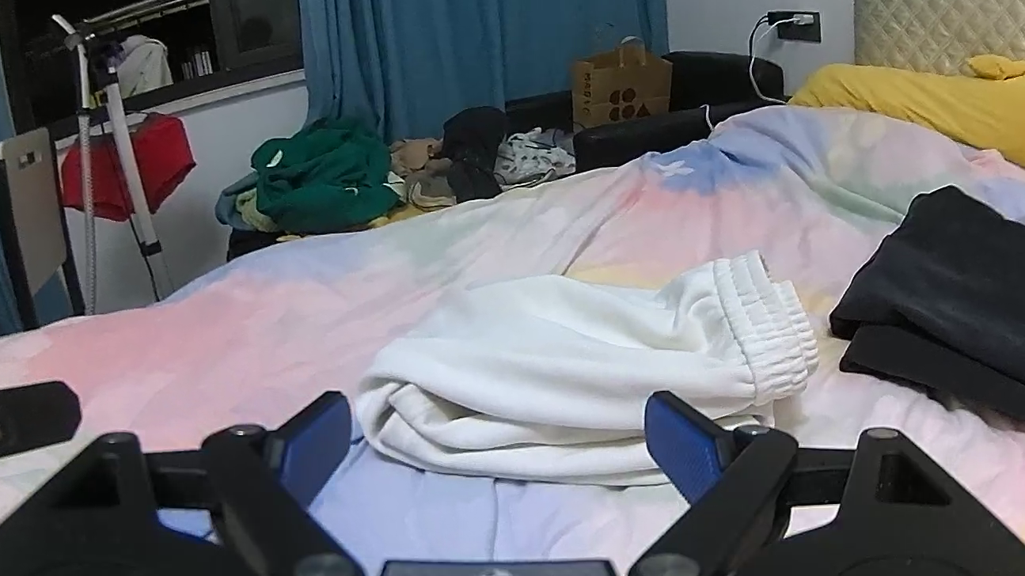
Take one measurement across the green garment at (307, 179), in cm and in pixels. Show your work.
Actual size ~ 35.7 cm
Opposite edges: (256, 192), (390, 160)
Apparent size = sqrt((390 - 256)**2 + (192 - 160)**2) = 138 px
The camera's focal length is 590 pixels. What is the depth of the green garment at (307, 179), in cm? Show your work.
Distance = focal length * actual size / apparent size = 590 * 35.7 / 138 = 152.6 cm
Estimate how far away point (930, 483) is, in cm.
6.5
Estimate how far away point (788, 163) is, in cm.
90.3
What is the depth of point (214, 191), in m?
1.70
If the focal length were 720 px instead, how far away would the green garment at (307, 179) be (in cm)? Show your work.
Distance = focal length * actual size / apparent size = 720 * 35.7 / 138 = 186.3 cm
